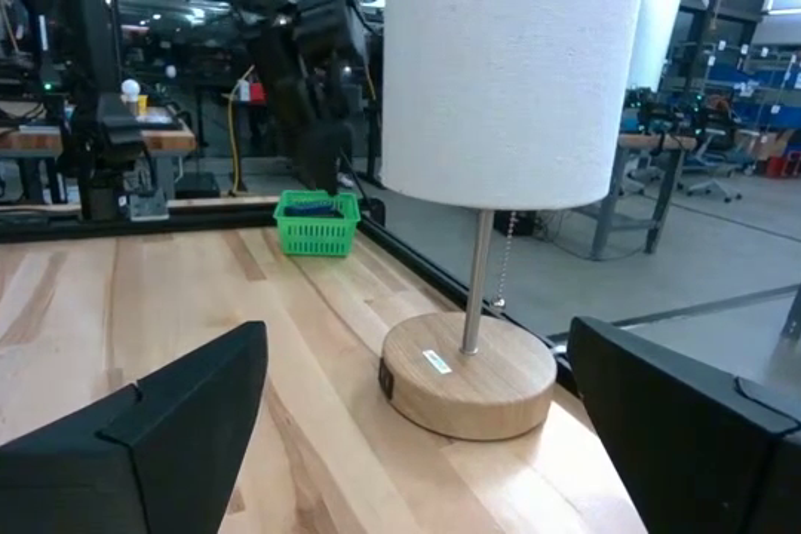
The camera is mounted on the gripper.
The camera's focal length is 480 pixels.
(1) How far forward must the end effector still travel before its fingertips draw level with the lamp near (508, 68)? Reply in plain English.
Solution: 175 mm in the pointing direction.
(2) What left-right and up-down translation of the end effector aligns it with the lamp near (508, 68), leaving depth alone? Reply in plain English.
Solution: You'd go 54 mm to the right and 64 mm up.
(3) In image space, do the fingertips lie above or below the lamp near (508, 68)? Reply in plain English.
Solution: In the camera image, the fingertips are below the lamp near (508, 68).
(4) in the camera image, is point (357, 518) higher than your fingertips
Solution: No.
